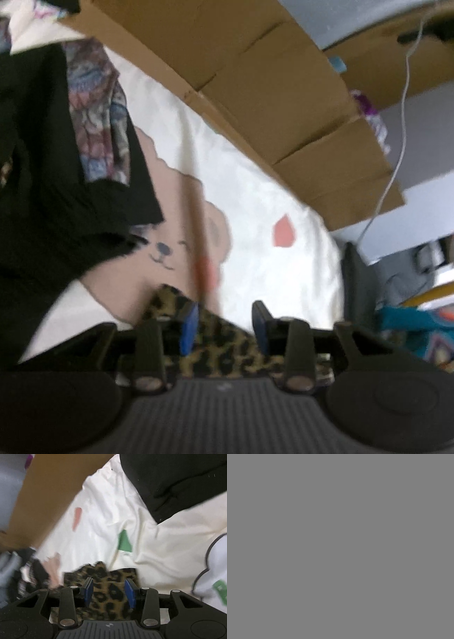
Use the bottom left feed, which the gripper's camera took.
- At what distance from the camera does the surface at x=64, y=531 appear?
- approx. 500 millimeters
- Along the viewing direction, how far away is the surface at x=117, y=482?
- approx. 332 millimeters
- Relative to the camera, is the surface at x=197, y=465 farther off than the surface at x=142, y=536? Reply YES or NO.
- NO
- From where this photo was taken, how far away is the surface at x=64, y=547?
- approx. 475 millimeters
- What is the true 3D distance from the surface at x=43, y=556 to the surface at x=100, y=476?
- approx. 452 millimeters
- Let me know the depth of the surface at x=100, y=476.
- approx. 381 millimeters
- Give the depth of the surface at x=43, y=556 relative to the camera.
- approx. 616 millimeters
